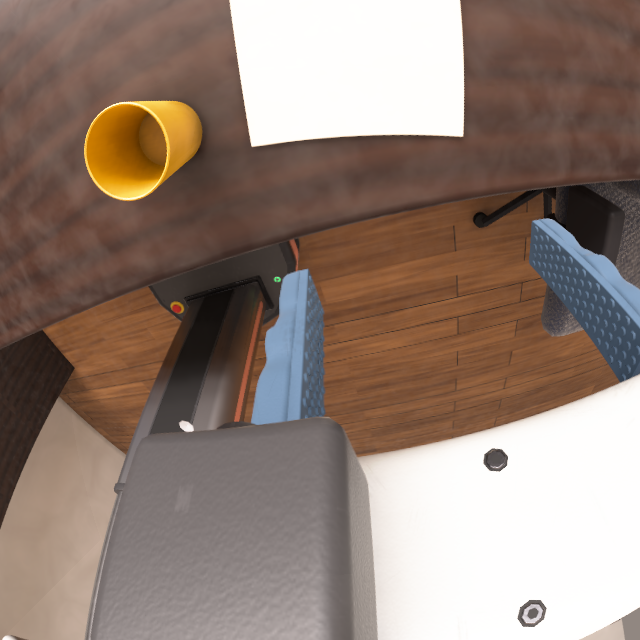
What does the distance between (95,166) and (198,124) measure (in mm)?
89

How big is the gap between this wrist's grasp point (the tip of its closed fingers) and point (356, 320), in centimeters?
122.3

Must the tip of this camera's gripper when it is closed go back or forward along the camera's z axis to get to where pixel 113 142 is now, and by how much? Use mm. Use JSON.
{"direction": "forward", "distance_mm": 52}

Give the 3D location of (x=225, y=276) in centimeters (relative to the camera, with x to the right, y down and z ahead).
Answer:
(-28.0, -12.9, 92.8)

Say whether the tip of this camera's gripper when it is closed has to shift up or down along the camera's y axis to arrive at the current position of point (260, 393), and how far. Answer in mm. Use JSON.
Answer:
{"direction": "down", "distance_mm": 33}

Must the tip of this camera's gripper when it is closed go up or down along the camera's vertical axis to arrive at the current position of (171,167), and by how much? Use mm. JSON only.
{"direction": "up", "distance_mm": 89}

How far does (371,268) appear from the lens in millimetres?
1188

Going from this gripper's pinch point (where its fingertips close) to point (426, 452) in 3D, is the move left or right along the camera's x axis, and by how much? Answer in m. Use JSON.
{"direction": "right", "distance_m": 0.019}

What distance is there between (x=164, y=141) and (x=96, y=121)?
79 mm

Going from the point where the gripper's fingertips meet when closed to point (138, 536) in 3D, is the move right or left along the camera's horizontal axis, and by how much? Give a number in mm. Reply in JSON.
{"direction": "left", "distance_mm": 21}

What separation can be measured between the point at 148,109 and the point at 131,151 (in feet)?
0.271

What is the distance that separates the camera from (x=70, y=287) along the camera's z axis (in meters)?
0.328

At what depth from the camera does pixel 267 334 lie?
0.339ft

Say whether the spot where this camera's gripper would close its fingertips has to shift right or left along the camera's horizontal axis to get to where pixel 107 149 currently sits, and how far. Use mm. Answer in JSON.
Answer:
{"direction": "left", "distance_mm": 159}

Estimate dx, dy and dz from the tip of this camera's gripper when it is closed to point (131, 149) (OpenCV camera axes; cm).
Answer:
(-15.6, -12.9, 7.7)

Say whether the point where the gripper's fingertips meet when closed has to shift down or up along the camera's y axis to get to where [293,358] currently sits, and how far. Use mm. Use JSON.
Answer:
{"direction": "down", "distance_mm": 24}

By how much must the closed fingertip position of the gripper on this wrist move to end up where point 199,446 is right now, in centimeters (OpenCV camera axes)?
(-1.4, 2.9, -9.9)

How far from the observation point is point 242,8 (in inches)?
6.33

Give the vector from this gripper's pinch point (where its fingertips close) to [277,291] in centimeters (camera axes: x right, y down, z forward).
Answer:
(-12.6, -7.2, 82.8)

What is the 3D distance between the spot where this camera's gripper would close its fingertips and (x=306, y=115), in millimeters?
173
